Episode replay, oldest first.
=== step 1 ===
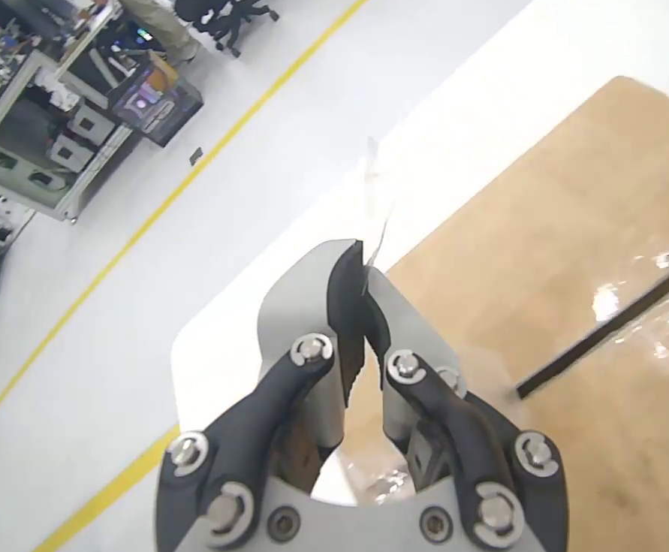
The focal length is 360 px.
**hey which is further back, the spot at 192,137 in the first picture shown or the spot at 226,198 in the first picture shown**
The spot at 192,137 in the first picture shown is further away.

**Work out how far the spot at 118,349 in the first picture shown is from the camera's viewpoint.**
It's 6.7ft away.

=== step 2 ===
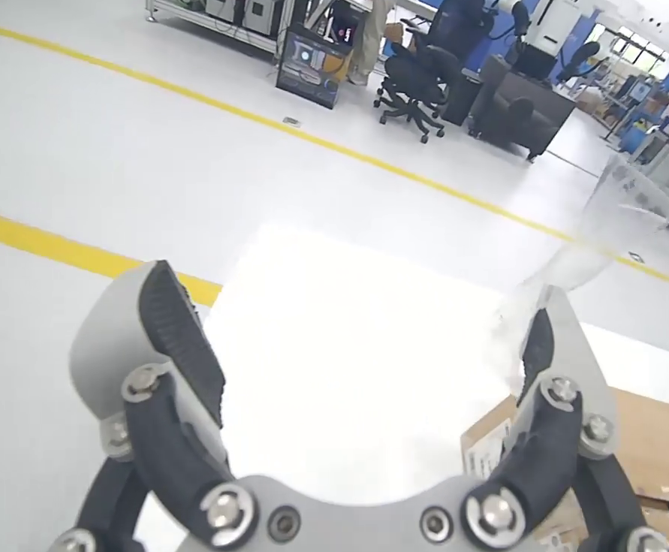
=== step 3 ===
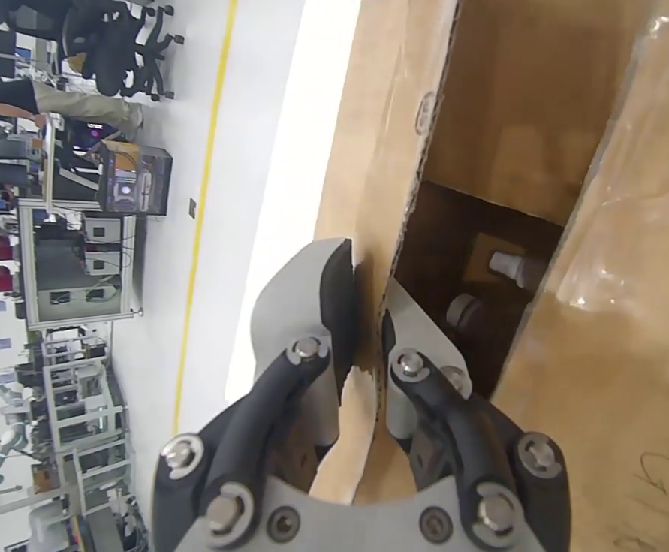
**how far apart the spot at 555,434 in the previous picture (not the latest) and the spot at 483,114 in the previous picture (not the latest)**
I get 13.1ft.

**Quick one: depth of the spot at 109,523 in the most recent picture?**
The camera is 14.0ft from the spot at 109,523 in the most recent picture.

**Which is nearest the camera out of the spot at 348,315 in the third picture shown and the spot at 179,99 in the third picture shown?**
The spot at 348,315 in the third picture shown is nearer.

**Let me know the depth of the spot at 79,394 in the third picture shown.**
Maybe 14.7ft.

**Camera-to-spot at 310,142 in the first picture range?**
5.7ft or so.

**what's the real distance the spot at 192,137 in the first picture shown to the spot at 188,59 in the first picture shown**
About 3.7ft.

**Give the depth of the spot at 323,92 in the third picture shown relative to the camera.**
Looks like 1.4ft.

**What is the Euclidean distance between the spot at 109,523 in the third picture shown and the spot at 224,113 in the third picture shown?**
That's roughly 16.1ft.

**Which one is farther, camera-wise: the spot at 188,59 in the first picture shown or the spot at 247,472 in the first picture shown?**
The spot at 188,59 in the first picture shown is the more distant one.

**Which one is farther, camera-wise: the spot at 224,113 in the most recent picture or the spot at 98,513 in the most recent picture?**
I'd go with the spot at 98,513 in the most recent picture.

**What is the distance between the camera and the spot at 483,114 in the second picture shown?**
I'd estimate 11.2ft.

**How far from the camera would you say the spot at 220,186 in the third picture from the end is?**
Its depth is about 6.8ft.

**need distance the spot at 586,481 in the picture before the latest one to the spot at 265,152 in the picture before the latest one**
It's about 7.1ft.

